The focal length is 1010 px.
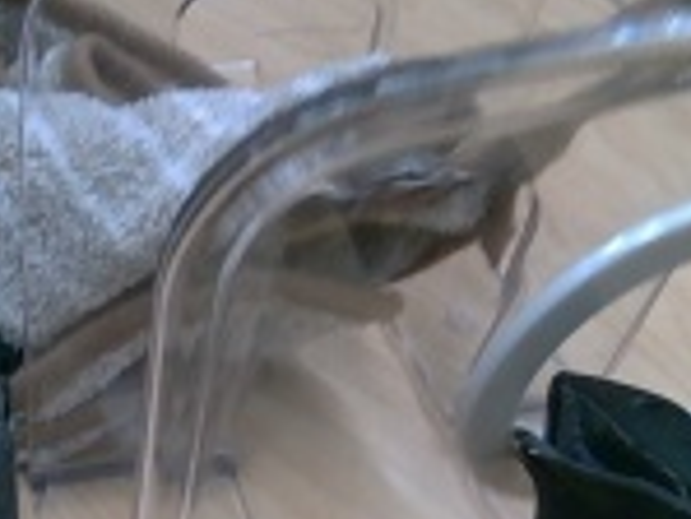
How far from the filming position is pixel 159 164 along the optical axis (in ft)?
0.569

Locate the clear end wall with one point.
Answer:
[238, 516]

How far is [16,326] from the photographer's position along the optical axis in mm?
186

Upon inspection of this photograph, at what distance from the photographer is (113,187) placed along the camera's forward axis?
17.3 centimetres

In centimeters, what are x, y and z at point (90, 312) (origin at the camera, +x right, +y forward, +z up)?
(-4.7, 18.0, -1.0)

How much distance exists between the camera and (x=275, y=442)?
0.232 m

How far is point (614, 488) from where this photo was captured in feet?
0.292

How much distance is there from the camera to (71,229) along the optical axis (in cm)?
17.5

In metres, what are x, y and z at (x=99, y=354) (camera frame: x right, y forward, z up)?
(-0.046, 0.184, -0.018)

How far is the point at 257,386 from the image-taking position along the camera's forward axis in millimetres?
245

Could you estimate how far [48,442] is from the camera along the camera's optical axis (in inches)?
7.99
